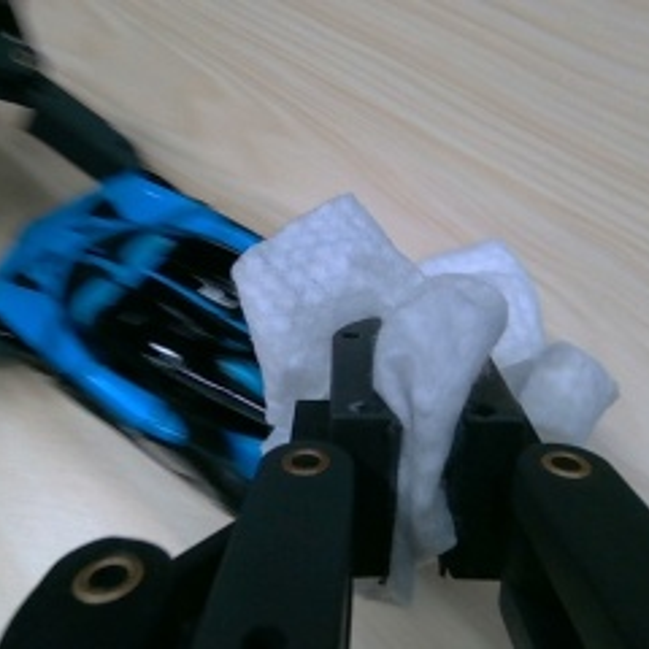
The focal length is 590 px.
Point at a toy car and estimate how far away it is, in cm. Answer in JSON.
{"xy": [109, 290], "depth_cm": 15.8}
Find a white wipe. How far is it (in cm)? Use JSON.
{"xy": [325, 277], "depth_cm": 8.6}
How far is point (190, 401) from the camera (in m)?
0.138
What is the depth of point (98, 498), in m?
0.154
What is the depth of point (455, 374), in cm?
7.8
